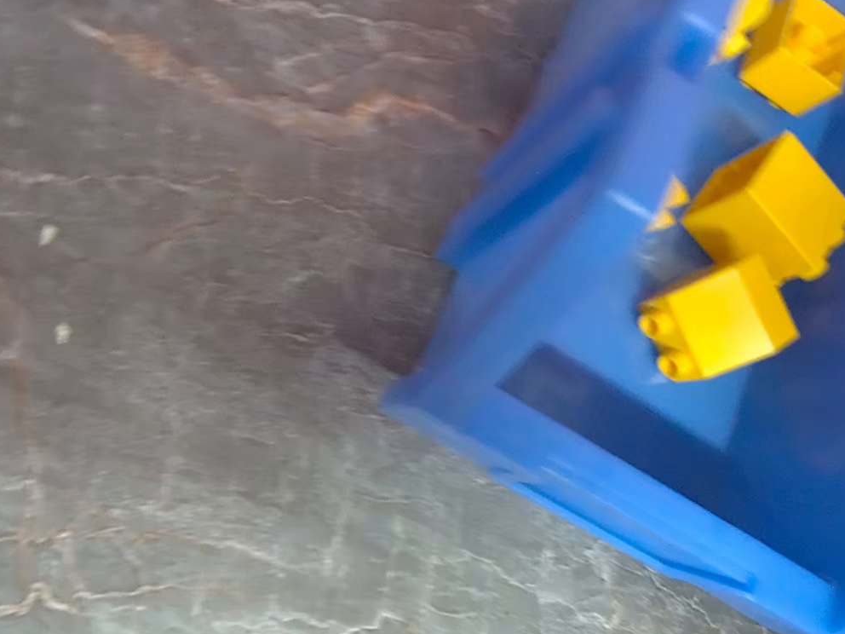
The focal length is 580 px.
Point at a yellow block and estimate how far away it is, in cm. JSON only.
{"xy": [718, 324], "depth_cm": 20.4}
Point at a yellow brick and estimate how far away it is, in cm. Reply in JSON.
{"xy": [798, 58], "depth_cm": 23.1}
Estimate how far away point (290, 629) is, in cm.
18.5
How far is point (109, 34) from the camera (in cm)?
19.0
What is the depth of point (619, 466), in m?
0.156
